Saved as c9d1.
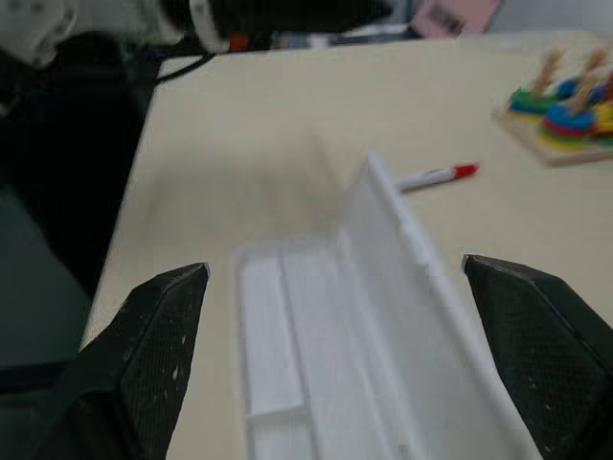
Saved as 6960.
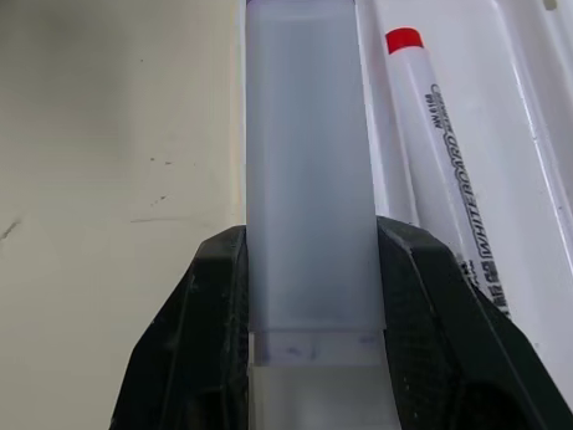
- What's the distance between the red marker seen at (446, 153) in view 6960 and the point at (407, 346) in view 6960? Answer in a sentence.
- From the red marker seen at (446, 153) in view 6960 to the point at (407, 346) in view 6960 it is 77 millimeters.
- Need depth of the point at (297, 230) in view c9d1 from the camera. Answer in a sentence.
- The camera sees the point at (297, 230) in view c9d1 at a depth of 342 millimeters.
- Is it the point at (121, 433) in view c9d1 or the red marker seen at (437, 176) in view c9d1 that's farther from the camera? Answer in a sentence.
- Between the red marker seen at (437, 176) in view c9d1 and the point at (121, 433) in view c9d1, the one that lies farther from the camera is the red marker seen at (437, 176) in view c9d1.
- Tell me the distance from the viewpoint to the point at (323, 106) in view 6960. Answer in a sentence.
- From the lens, the point at (323, 106) in view 6960 is about 97 millimeters away.
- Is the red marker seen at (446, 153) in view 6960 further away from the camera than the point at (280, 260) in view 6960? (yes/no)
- Yes.
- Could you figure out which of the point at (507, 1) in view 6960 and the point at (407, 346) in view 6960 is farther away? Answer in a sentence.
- Of the point at (507, 1) in view 6960 and the point at (407, 346) in view 6960, the camera is farther from the point at (507, 1) in view 6960.
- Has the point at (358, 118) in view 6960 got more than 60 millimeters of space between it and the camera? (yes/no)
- Yes.
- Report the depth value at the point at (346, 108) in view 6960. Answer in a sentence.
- In camera coordinates, the point at (346, 108) in view 6960 has a depth of 97 millimeters.
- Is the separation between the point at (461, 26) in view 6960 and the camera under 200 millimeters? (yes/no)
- Yes.
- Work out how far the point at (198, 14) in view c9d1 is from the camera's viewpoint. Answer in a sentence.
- The camera's distance to the point at (198, 14) in view c9d1 comes out to 216 millimeters.
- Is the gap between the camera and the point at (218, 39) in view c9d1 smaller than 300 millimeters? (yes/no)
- Yes.
